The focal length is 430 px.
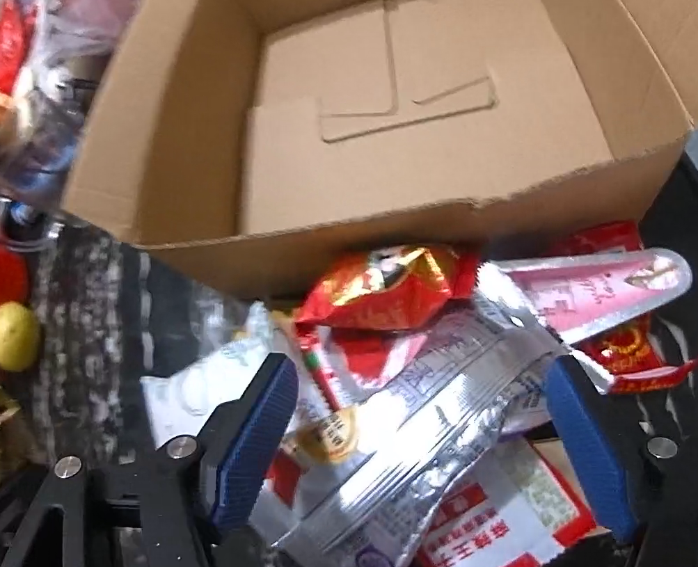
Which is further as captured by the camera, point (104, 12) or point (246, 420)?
point (104, 12)

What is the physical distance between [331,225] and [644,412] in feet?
0.54

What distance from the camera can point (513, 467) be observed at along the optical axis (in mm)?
129

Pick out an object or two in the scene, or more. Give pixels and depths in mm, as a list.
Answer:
- silver packet [423,437]: 106 mm
- open cardboard box [360,82]: 263 mm

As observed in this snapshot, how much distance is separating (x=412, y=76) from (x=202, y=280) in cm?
17.9

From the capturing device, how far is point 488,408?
0.351 ft

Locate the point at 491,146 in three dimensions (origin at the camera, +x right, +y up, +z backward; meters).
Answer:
(0.079, 0.077, -0.221)

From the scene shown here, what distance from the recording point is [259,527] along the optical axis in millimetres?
117

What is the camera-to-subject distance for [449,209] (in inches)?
5.40

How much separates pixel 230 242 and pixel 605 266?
149mm

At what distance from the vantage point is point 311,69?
0.28 metres

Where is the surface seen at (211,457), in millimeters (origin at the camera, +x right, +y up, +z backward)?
(-28, -34, -77)

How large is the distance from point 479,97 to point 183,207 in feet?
0.60

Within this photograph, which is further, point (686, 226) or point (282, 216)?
point (282, 216)

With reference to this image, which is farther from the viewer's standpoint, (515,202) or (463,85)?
(463,85)

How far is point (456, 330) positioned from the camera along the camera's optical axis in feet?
0.42

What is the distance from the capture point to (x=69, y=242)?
0.33 metres

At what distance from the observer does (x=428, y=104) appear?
24.2 centimetres
